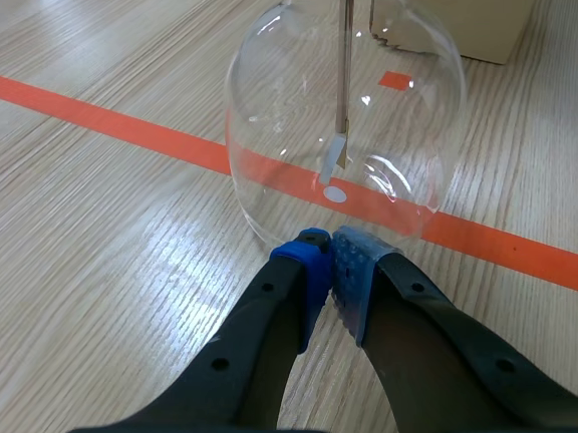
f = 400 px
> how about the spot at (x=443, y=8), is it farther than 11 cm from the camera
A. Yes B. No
A. Yes
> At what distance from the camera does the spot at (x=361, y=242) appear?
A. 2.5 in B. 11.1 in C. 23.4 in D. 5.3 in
D. 5.3 in
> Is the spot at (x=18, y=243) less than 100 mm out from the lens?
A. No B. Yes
A. No
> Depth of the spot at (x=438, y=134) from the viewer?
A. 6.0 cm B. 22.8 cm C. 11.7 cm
B. 22.8 cm
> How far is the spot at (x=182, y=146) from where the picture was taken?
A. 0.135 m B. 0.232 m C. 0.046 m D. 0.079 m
B. 0.232 m
